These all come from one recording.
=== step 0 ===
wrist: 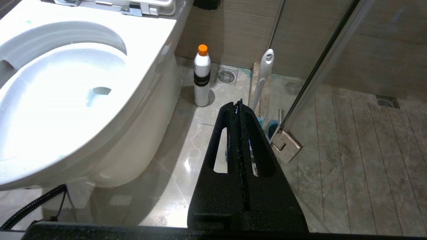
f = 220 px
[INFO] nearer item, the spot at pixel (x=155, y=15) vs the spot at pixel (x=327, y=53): the spot at pixel (x=327, y=53)
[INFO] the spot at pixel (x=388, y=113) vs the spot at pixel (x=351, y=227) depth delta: 26 cm
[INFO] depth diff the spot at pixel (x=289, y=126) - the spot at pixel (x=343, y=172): -31 cm
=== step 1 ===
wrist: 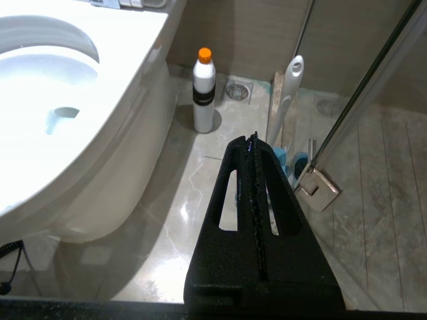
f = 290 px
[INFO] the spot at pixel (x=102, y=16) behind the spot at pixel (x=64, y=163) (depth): 15 cm
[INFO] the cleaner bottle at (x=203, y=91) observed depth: 76 cm
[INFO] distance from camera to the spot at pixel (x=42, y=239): 72 cm
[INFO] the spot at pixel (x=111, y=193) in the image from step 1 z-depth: 67 cm
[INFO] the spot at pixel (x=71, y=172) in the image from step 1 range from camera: 38 cm
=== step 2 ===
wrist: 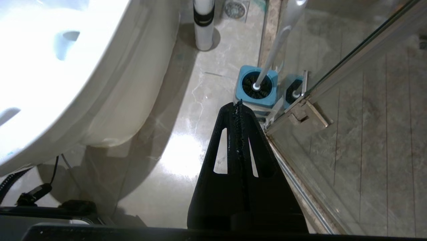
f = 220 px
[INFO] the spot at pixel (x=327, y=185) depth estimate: 62 cm
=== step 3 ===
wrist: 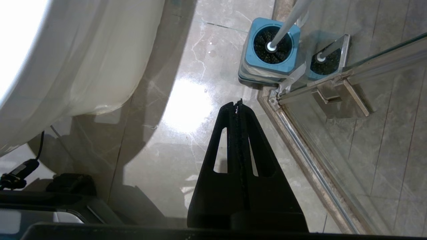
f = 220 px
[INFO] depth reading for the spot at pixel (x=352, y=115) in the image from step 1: 35 cm
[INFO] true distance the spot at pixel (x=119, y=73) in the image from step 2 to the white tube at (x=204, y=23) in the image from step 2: 35 cm
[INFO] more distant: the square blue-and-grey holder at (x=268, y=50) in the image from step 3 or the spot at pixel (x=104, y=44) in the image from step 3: the square blue-and-grey holder at (x=268, y=50) in the image from step 3
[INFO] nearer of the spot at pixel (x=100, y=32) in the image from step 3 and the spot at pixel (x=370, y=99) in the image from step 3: the spot at pixel (x=370, y=99) in the image from step 3
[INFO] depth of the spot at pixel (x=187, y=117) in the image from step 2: 69 cm
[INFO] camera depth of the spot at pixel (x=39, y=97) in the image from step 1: 61 cm
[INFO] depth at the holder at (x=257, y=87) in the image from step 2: 55 cm
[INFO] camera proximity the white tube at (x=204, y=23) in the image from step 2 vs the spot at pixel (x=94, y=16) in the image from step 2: the spot at pixel (x=94, y=16) in the image from step 2
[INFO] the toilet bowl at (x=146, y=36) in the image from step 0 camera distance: 52 cm
